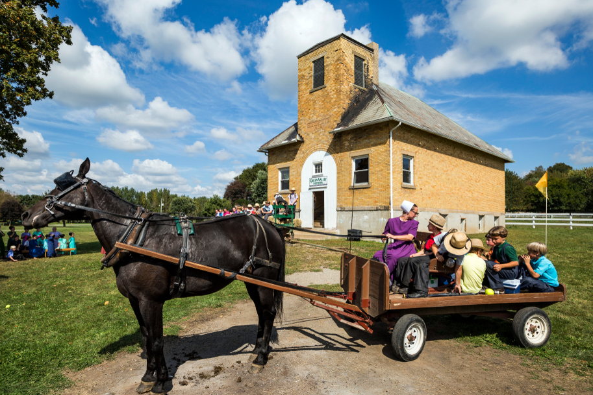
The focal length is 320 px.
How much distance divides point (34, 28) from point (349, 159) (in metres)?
14.7

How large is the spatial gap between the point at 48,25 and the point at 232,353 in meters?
14.7

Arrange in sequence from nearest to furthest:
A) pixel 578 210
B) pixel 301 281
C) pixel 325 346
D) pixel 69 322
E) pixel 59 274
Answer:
pixel 325 346, pixel 69 322, pixel 301 281, pixel 59 274, pixel 578 210

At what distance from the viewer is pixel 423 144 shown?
1826 cm

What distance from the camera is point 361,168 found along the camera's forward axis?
1777cm

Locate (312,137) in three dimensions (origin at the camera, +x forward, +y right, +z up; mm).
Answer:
(19573, 939, 3667)

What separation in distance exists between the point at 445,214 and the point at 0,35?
2209cm

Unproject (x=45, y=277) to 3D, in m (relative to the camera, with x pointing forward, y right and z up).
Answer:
(9.97, -8.09, -2.59)

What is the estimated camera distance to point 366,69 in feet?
65.8

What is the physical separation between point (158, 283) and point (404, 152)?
51.4 feet

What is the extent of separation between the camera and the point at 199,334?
536 cm

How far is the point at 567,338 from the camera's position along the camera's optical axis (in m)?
5.01

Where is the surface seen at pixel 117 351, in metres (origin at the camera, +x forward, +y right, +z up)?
(4.63, -2.67, -2.30)

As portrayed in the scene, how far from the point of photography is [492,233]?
17.8 ft

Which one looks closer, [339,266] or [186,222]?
[186,222]

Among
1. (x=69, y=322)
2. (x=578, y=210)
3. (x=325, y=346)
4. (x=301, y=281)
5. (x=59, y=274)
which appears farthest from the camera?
(x=578, y=210)

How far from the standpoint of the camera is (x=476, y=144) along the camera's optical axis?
21.7m

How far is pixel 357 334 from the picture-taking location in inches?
213

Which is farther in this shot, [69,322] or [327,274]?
[327,274]

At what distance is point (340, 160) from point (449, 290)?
1338 centimetres

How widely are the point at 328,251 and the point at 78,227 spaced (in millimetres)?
45643

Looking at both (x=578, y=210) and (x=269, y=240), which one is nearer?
(x=269, y=240)

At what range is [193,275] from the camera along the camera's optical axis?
3835 mm
